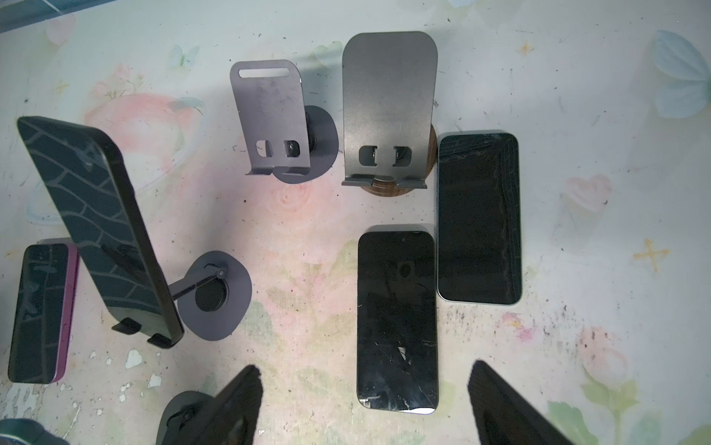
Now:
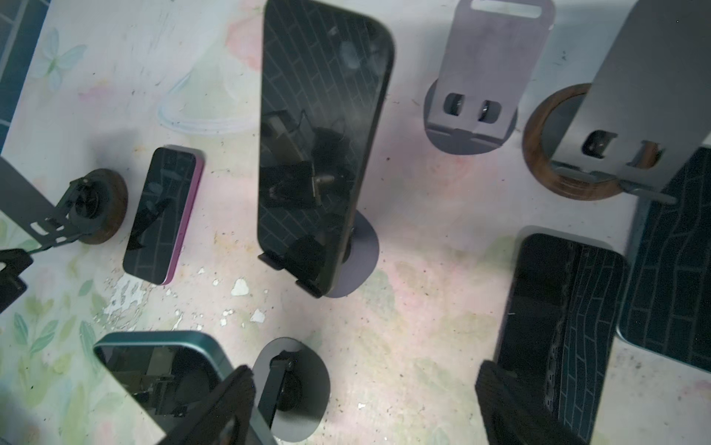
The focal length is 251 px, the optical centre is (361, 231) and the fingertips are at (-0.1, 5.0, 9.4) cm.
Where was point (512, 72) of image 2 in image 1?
[291, 117]
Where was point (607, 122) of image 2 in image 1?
[366, 139]
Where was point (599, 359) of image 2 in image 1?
[430, 320]
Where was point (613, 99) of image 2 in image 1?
[361, 122]
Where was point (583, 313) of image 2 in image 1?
[412, 287]
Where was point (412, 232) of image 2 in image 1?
[275, 259]
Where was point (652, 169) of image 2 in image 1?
[410, 165]
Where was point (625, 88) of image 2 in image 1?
[364, 113]
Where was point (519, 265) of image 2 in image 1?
[359, 263]
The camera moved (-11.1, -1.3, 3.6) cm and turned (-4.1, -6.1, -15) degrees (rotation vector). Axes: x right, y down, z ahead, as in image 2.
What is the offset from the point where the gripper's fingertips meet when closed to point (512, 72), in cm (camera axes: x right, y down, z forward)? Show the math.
Match in image 1: (291, 117)
Lens distortion: small
With the camera's turn undone = (291, 117) rotated by (4.1, 6.1, 15) degrees = (351, 86)
Parallax in x = 351 - 512 = -161 px
Pixels from centre = 351 - 361 = -10 px
Depth = (focal length * move right - pixels from centre * move ahead) / parallax = (251 * (-11.1) - (-10) * 3.6) / (-161) = (-2786.1 - (-36)) / (-161) = -2750.1 / (-161) = 17.1 cm
Right of the camera ~ 10.3 cm
Down from the camera ~ -10.2 cm
From the fingertips = (right, down, depth) - fingertips = (10.3, -10.2, 17.1) - (-0.1, 5.0, 9.4) = (10.4, -15.2, 7.7) cm
Between the fingers? no
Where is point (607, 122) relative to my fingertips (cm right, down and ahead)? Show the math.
Match in image 1: (366, 139)
Lens distortion: small
With the camera's turn undone = (366, 139) rotated by (4.1, 6.1, 15) degrees = (420, 125)
Parallax in x = 420 - 607 = -187 px
Pixels from centre = 420 - 361 = 59 px
Depth = (focal length * move right - pixels from centre * move ahead) / parallax = (251 * (-11.1) - 59 * 3.6) / (-187) = (-2786.1 - 212.4) / (-187) = -2998.5 / (-187) = 16.0 cm
Right of the camera ~ 15.7 cm
Down from the camera ~ -6.6 cm
From the fingertips = (right, down, depth) - fingertips = (15.7, -6.6, 16.0) - (-0.1, 5.0, 9.4) = (15.8, -11.6, 6.6) cm
Between the fingers? no
